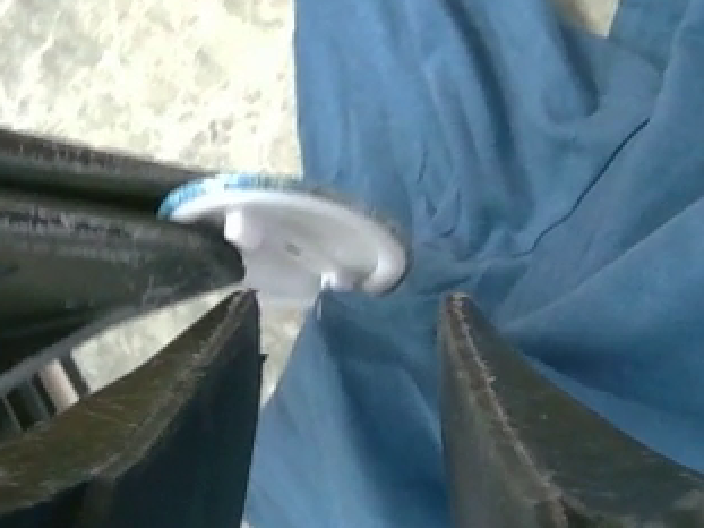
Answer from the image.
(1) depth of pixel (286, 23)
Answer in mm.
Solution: around 332 millimeters
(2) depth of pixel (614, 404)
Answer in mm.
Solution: around 200 millimeters
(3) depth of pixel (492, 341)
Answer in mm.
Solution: around 119 millimeters
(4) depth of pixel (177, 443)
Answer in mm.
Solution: around 94 millimeters
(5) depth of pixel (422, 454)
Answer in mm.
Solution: around 234 millimeters
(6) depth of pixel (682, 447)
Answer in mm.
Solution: around 193 millimeters
